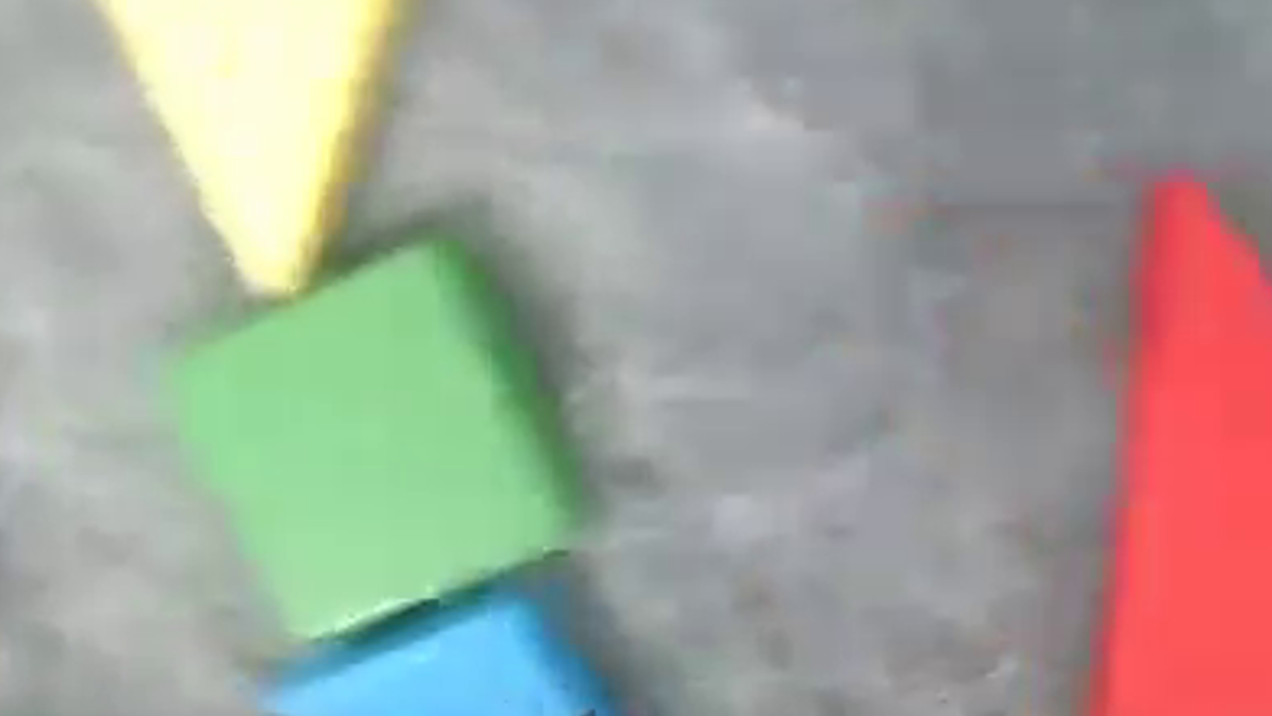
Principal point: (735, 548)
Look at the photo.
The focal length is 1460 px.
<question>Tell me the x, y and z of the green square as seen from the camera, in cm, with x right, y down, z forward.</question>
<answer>(-4.0, -1.3, 16.3)</answer>
